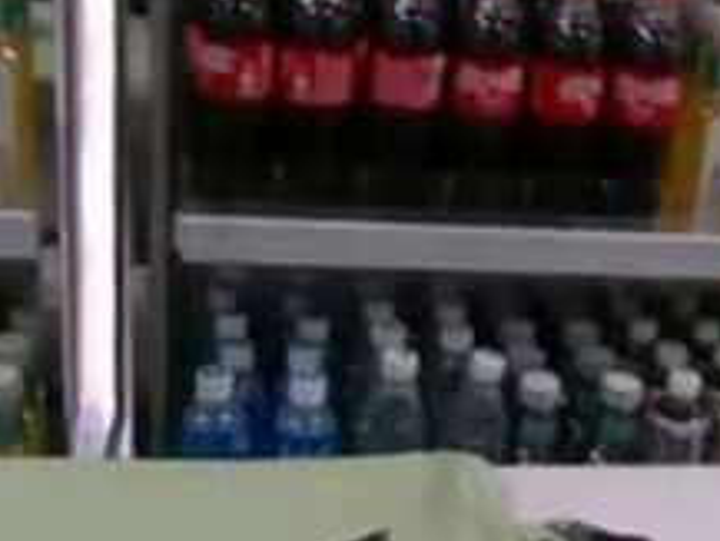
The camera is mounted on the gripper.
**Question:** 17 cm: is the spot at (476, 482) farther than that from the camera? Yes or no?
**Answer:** yes

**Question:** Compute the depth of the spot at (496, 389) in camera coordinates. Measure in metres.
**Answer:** 0.994 m

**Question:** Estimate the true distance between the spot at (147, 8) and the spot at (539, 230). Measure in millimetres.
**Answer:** 369 mm

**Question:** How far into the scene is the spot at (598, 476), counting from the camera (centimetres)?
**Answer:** 42.2 cm

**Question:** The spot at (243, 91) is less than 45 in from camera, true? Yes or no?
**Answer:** yes

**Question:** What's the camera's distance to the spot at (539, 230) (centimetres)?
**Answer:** 94.6 cm

